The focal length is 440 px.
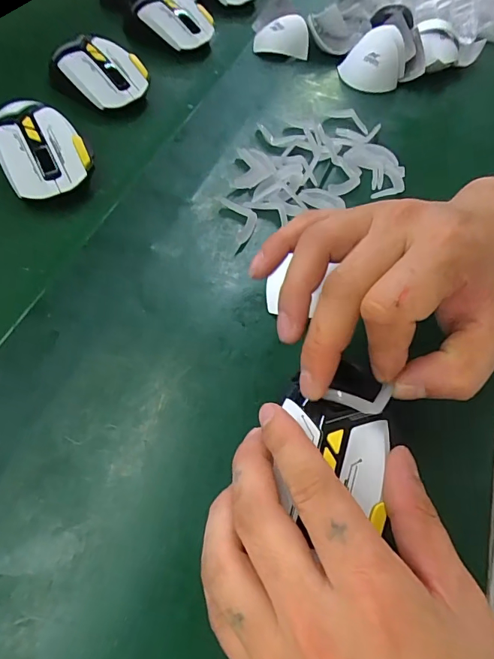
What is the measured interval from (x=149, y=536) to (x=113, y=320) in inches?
5.25

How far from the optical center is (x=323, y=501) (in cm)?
17.3

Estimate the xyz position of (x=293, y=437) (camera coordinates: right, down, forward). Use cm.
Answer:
(2.1, 4.9, 19.7)

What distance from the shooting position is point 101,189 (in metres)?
0.35

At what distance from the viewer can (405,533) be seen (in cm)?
19.1

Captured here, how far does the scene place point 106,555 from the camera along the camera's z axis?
21.3 cm

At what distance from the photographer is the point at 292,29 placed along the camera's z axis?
0.47m

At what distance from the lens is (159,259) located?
0.32 metres

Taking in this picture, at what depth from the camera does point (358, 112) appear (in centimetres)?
43.6

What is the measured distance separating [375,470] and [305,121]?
336 mm

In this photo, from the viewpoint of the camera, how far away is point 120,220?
0.33 metres

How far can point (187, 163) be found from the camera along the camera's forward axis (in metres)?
0.37

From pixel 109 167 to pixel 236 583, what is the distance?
0.33 m

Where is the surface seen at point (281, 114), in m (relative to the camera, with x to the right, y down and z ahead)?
(0.033, -0.206, 0.421)

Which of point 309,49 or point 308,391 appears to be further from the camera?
point 309,49

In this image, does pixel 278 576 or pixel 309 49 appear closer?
pixel 278 576

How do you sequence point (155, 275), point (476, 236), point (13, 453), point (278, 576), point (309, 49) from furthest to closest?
point (309, 49) → point (155, 275) → point (13, 453) → point (476, 236) → point (278, 576)

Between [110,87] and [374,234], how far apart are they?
0.31 meters

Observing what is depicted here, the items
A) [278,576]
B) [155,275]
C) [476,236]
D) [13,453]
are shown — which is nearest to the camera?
[278,576]

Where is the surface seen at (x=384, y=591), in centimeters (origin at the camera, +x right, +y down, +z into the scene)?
(4.7, 9.0, 15.0)

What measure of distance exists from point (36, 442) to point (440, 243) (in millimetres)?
226

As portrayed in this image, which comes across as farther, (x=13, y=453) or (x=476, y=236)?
(x=13, y=453)

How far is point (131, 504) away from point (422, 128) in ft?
1.42
